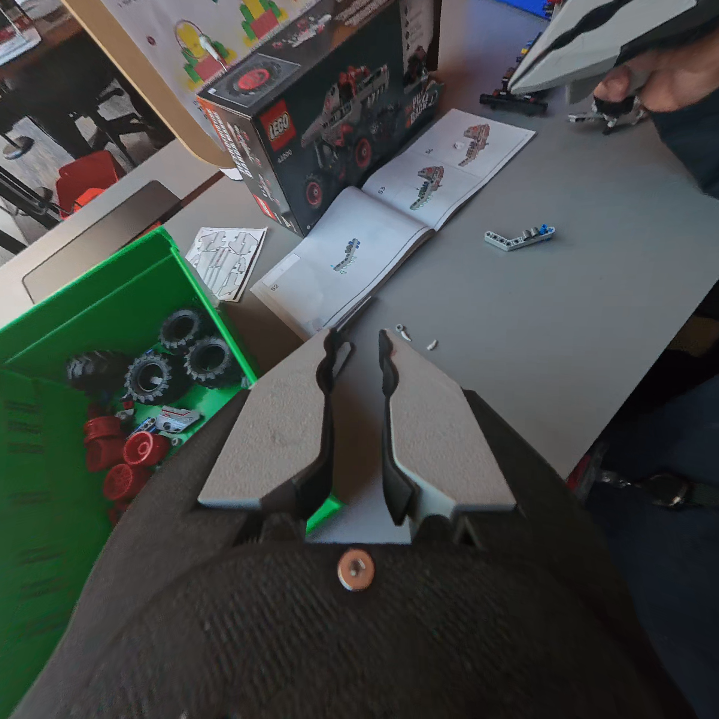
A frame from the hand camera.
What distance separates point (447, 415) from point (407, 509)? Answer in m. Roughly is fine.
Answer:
0.03 metres
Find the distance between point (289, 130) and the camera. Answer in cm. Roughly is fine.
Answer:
29 centimetres
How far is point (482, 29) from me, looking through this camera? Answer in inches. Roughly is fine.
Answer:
20 inches
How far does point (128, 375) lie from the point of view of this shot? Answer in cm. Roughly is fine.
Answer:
31 centimetres
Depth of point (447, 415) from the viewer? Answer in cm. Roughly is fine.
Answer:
9 centimetres
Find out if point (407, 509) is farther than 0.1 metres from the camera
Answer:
no
